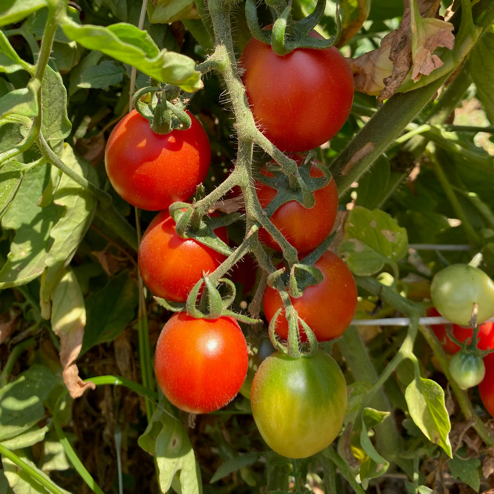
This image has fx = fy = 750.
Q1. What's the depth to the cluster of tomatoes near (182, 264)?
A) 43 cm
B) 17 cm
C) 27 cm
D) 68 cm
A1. C

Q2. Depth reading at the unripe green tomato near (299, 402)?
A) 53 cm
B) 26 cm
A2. B

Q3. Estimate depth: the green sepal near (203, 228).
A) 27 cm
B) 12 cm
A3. A

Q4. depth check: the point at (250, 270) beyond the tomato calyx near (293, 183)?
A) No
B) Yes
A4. B

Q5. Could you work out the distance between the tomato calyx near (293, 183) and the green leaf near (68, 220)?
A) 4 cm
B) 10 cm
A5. B

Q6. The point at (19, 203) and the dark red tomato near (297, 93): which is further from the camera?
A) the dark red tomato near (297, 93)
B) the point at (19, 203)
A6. B

